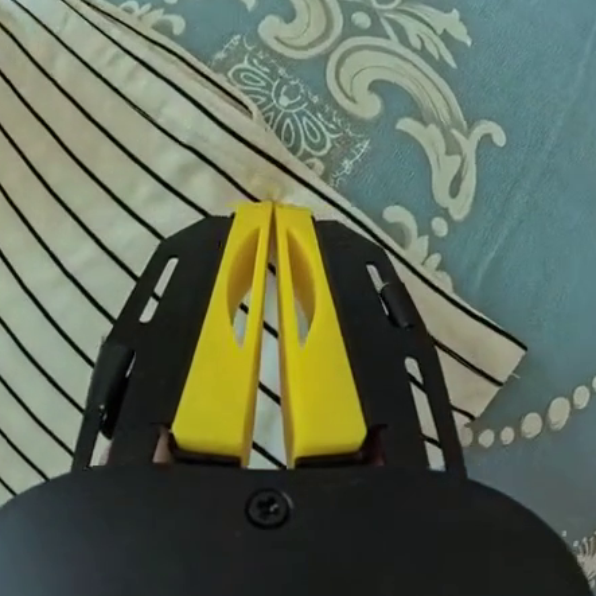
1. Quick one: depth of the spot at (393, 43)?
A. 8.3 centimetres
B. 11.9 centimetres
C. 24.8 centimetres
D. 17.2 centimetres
C. 24.8 centimetres
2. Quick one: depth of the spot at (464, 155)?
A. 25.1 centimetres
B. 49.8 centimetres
A. 25.1 centimetres
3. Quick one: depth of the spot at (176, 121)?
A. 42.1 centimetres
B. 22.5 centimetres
B. 22.5 centimetres
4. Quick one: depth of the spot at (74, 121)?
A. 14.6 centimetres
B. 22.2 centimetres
B. 22.2 centimetres
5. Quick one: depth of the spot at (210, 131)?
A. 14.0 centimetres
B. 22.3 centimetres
B. 22.3 centimetres
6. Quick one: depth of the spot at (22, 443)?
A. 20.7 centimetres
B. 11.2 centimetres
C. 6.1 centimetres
A. 20.7 centimetres
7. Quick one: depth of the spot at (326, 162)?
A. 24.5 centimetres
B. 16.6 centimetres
A. 24.5 centimetres
